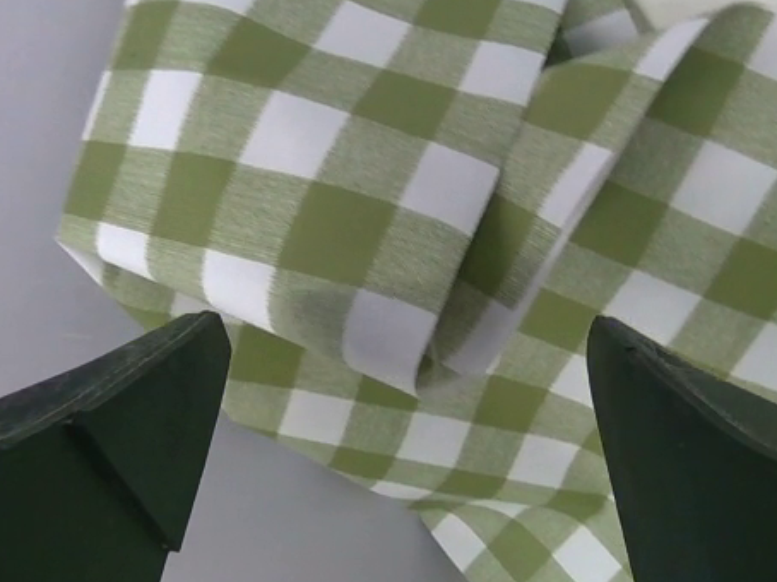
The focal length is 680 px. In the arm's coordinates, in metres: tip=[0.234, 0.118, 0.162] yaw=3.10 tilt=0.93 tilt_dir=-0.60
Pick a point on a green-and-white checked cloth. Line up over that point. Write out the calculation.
Green-and-white checked cloth: pixel (336, 158)
Spot straight below the gripper: (444, 308)
Gap right in the image ≈ -0.048 m
Gap up in the image ≈ 0.024 m
Image right, in the arm's axes = (cos(yaw), sin(yaw)) = (cos(3.10), sin(3.10)) = (-0.999, 0.042)
Image up, in the arm's axes = (-sin(yaw), cos(yaw)) = (-0.042, -0.999)
Move = gap right × image right + gap up × image up = -0.048 × (-0.999, 0.042) + 0.024 × (-0.042, -0.999) = (0.047, -0.026) m
Target = tip + move = (0.234, 0.118) + (0.047, -0.026) = (0.281, 0.092) m
Length of the move = √(0.047² + (-0.026)²) = 0.054 m
Already lined up (within 0.02 m)? 0.054 ≥ 0.02, so no
